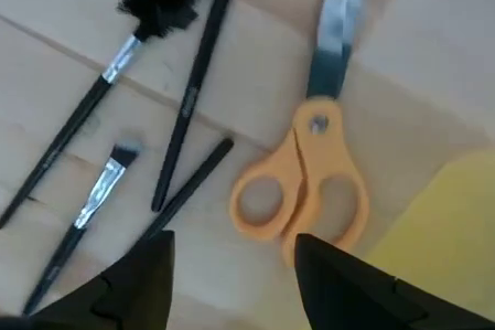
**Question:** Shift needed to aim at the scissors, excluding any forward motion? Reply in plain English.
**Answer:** Adjust 1.3 inches right and 0.6 inches up.

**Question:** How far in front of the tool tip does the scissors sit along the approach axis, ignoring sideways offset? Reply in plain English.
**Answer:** The scissors are 1.7 inches ahead.

